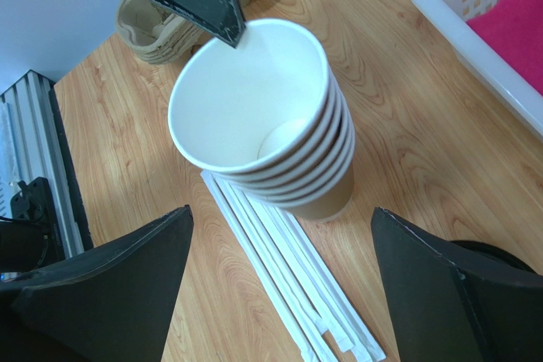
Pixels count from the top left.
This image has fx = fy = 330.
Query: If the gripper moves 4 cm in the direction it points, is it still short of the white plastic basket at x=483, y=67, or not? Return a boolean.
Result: true
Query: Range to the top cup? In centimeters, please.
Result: 20.7
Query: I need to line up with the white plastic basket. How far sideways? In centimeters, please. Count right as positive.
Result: +12.0
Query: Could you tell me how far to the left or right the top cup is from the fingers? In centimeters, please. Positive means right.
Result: -1.9
